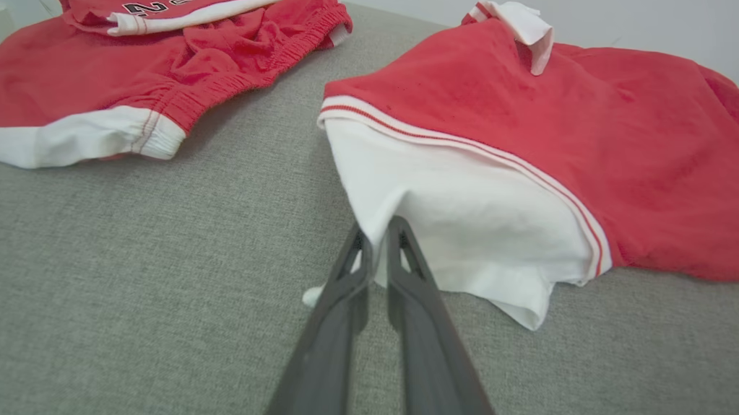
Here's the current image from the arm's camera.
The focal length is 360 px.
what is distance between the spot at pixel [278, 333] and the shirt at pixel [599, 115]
9.5 in
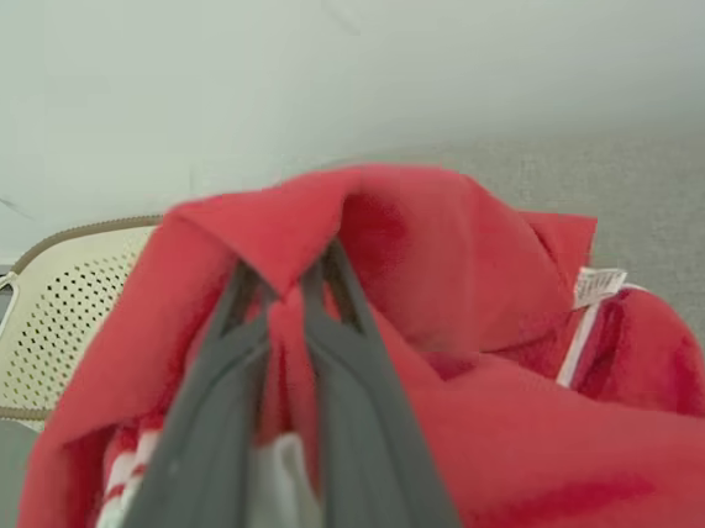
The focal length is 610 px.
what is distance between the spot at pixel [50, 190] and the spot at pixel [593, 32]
18.2 in
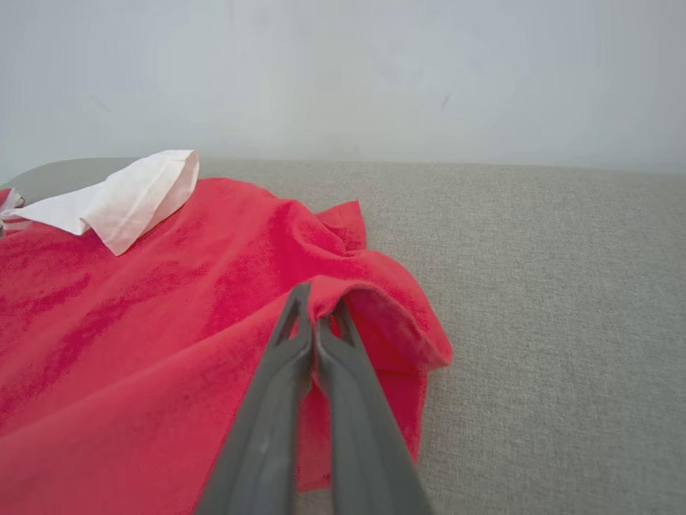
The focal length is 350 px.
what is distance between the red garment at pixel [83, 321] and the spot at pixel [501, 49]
17.5 in
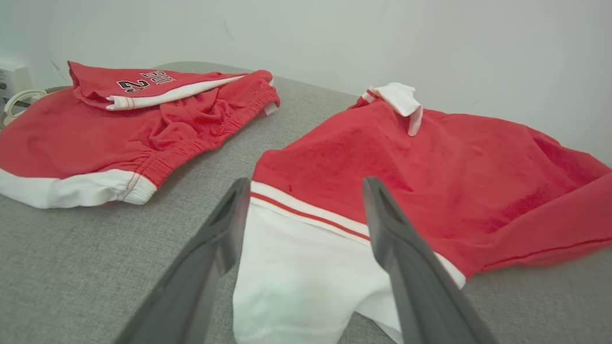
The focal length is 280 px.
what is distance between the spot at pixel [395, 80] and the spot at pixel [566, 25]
12.8 in
